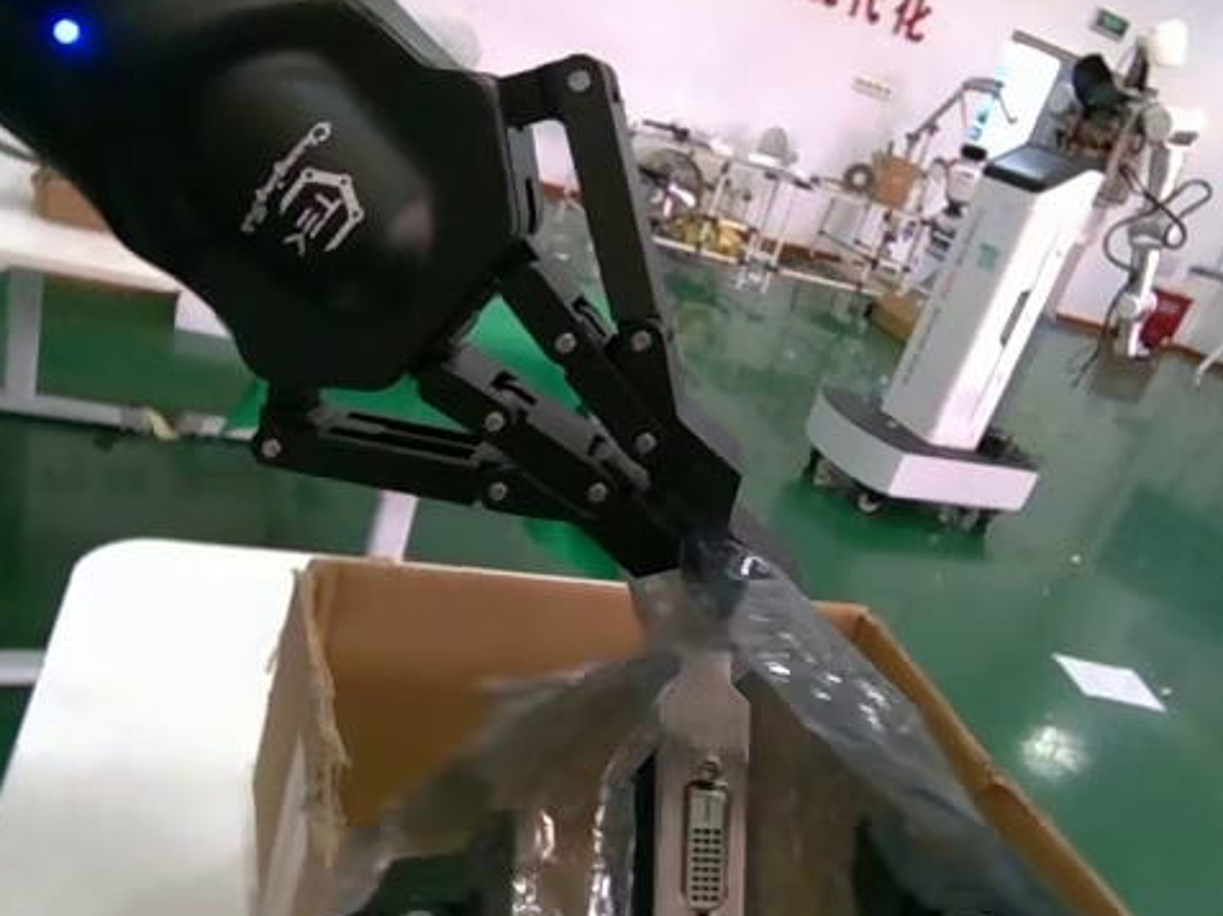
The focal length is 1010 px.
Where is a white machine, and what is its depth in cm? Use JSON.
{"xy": [1106, 147], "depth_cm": 290.4}
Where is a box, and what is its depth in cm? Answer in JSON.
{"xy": [388, 647], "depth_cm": 49.1}
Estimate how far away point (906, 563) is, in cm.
291.6
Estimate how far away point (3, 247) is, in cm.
115.9
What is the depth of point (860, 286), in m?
5.853
